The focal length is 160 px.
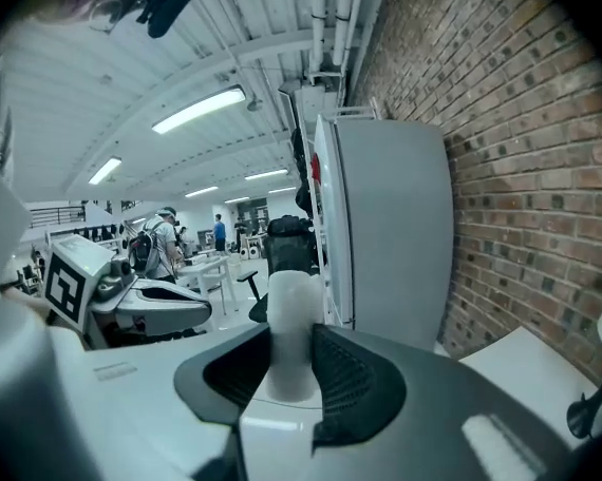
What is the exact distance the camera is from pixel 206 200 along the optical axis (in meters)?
3.78

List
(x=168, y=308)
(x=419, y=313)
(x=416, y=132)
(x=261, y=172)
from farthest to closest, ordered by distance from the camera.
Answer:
(x=261, y=172) > (x=419, y=313) > (x=416, y=132) > (x=168, y=308)

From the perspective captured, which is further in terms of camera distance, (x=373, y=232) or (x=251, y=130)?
(x=251, y=130)

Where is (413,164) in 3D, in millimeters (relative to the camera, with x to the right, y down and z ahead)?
(440, -300, 525)

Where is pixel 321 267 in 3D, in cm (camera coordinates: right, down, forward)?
(14.8, 19.2, 112.8)

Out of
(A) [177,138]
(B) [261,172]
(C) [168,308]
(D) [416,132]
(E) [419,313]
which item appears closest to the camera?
(C) [168,308]

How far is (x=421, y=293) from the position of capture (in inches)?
23.78

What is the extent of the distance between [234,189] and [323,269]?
3.58m

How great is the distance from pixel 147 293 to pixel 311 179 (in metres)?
1.08

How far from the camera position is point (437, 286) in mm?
595

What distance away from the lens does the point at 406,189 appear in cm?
54.3

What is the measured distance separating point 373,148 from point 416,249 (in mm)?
430

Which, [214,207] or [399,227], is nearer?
[399,227]

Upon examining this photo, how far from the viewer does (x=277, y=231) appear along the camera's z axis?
1547 millimetres

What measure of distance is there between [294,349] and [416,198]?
2.247 feet

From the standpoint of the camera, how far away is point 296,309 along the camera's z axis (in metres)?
0.10

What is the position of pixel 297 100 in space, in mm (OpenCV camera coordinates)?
(-24, -1669, 1564)

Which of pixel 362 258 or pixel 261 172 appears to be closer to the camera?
pixel 362 258

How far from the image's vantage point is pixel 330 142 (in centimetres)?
53.0

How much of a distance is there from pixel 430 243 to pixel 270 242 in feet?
4.33

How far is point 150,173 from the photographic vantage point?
9.381 feet

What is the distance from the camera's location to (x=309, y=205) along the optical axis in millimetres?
1136

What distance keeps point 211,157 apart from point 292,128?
6.122 feet
